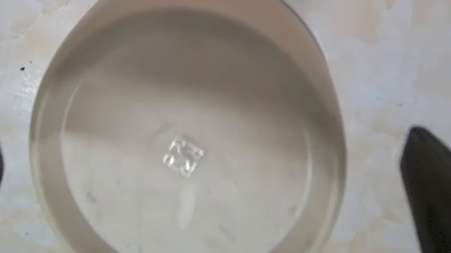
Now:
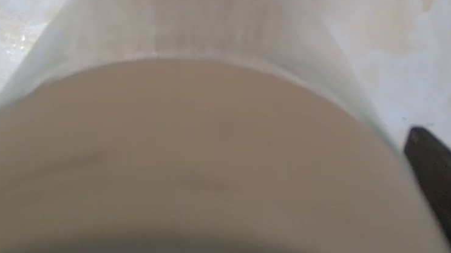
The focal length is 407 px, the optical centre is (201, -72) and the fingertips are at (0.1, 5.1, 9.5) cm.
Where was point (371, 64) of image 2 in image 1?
[348, 50]
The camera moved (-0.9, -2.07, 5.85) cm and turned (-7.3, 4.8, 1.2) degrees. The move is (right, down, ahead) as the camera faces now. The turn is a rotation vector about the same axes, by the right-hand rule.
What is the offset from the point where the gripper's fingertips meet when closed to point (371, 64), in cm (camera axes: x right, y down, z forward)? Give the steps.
Same point in image 1: (348, 50)
Lens distortion: small
Without the rotation = (348, 50) rotated by (7.3, -4.8, -1.2) degrees = (309, -10)
Disparity in y = -10 − 64 = -74 px
Pixels from centre = -10 − (-72) = 62 px
Depth = (focal length × move down − pixels from centre × move ahead) ÷ disparity = (407 × (-2.07) − 62 × 5.85) ÷ (-74) = (-842.49 − 362.7) ÷ (-74) = -1205.19 ÷ (-74) = 16.3 cm
Right of the camera ≈ 6.8 cm
Down from the camera ≈ 5.1 cm
Offset = (right, down, depth) − fingertips = (6.8, 5.1, 16.3) − (0.1, 5.1, 9.5) = (6.7, 0.0, 6.8) cm
Is that point where the fingertips would close? no
